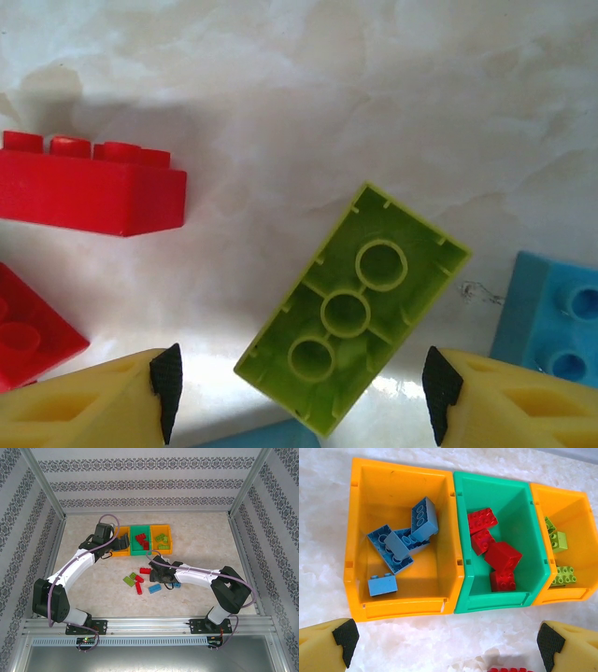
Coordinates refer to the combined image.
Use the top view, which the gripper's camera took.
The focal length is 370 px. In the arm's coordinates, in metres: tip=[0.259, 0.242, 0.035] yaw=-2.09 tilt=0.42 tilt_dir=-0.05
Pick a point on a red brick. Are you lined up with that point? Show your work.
Red brick: at (88, 187)
Going straight down, the gripper lands at: (307, 353)
Gap right in the image: about -0.055 m
Gap up in the image: about 0.046 m
Image right, in the arm's axes = (cos(yaw), sin(yaw)) = (cos(-2.09), sin(-2.09)) = (-0.496, -0.868)
Image up, in the arm's axes = (-sin(yaw), cos(yaw)) = (0.868, -0.496)
Move = gap right * image right + gap up * image up = -0.055 * (-0.496, -0.868) + 0.046 * (0.868, -0.496) = (0.067, 0.025) m
Target = tip + move = (0.259, 0.242) + (0.067, 0.025) = (0.326, 0.267) m
Length of the move = sqrt(0.067^2 + 0.025^2) = 0.072 m
Lined up (within 0.02 m)? 0.072 >= 0.02, so no
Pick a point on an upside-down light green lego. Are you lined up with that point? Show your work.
Upside-down light green lego: at (353, 308)
Going straight down, the gripper lands at: (307, 353)
Gap right in the image: about 0.012 m
Gap up in the image: about 0.011 m
Image right, in the arm's axes = (cos(yaw), sin(yaw)) = (cos(-2.09), sin(-2.09)) = (-0.496, -0.868)
Image up, in the arm's axes = (-sin(yaw), cos(yaw)) = (0.868, -0.496)
Move = gap right * image right + gap up * image up = 0.012 * (-0.496, -0.868) + 0.011 * (0.868, -0.496) = (0.004, -0.016) m
Target = tip + move = (0.259, 0.242) + (0.004, -0.016) = (0.263, 0.226) m
Length of the move = sqrt(0.004^2 + (-0.016)^2) = 0.016 m
Lined up (within 0.02 m)? 0.016 < 0.02, so yes
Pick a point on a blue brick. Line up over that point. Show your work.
Blue brick: at (556, 317)
Going straight down, the gripper lands at: (307, 353)
Gap right in the image: about 0.062 m
Gap up in the image: about 0.013 m
Image right, in the arm's axes = (cos(yaw), sin(yaw)) = (cos(-2.09), sin(-2.09)) = (-0.496, -0.868)
Image up, in the arm's axes = (-sin(yaw), cos(yaw)) = (0.868, -0.496)
Move = gap right * image right + gap up * image up = 0.062 * (-0.496, -0.868) + 0.013 * (0.868, -0.496) = (-0.019, -0.060) m
Target = tip + move = (0.259, 0.242) + (-0.019, -0.060) = (0.240, 0.182) m
Length of the move = sqrt((-0.019)^2 + (-0.060)^2) = 0.063 m
Lined up to begin with (within 0.02 m)? 0.063 >= 0.02, so no
